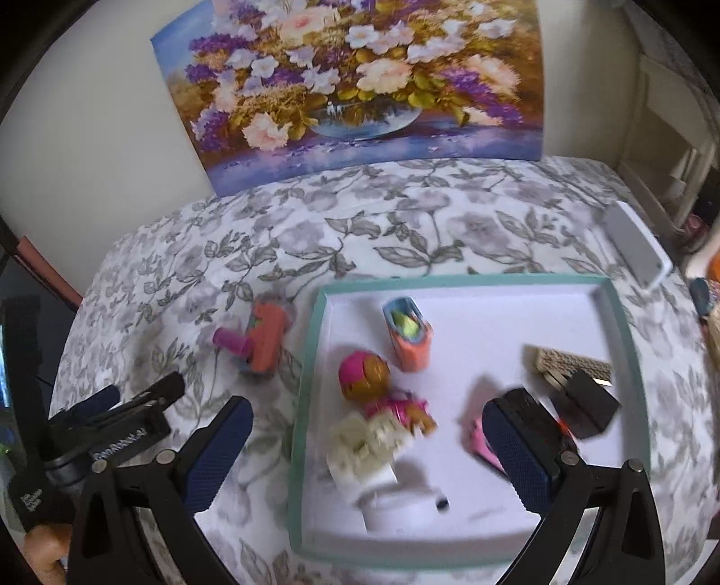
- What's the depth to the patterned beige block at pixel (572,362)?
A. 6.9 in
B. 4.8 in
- A
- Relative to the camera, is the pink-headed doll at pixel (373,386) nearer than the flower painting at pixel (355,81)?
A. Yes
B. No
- A
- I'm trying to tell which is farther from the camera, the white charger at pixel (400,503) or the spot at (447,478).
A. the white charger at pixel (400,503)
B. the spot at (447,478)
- B
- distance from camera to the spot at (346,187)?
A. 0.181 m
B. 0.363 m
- B
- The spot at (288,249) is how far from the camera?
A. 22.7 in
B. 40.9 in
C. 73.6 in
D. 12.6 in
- D
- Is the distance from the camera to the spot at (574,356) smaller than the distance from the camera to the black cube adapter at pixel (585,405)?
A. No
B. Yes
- A
